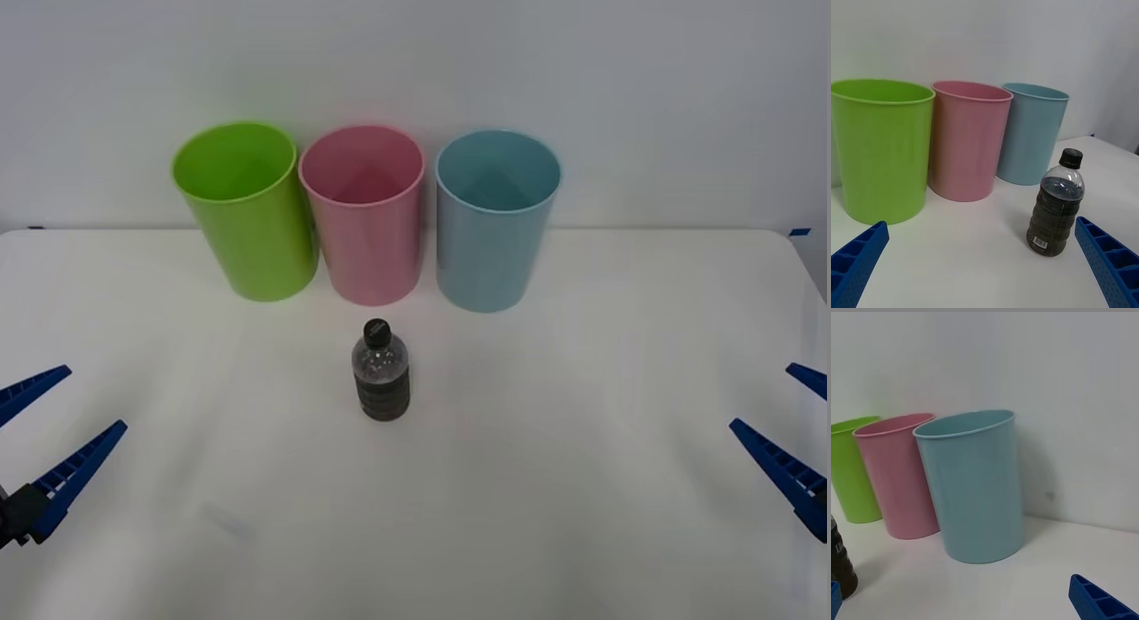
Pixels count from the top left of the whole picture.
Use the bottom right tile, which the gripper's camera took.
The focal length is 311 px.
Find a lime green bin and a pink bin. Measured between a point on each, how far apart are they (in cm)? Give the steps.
Lime green bin: pixel (847, 469), depth ≈ 67.5 cm
Pink bin: pixel (902, 474), depth ≈ 56.7 cm
Offset in the image plane ≈ 14.0 cm
Depth offset = 67.5 - 56.7 = 10.8 cm
Straight-line distance = √(offset in the image plane² + depth offset²) = √(14.0² + 10.8²) = 17.7 cm
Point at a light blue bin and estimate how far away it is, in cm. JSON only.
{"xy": [975, 484], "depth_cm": 45.7}
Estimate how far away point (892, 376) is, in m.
0.687
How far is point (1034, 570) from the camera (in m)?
0.477
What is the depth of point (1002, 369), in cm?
53.4
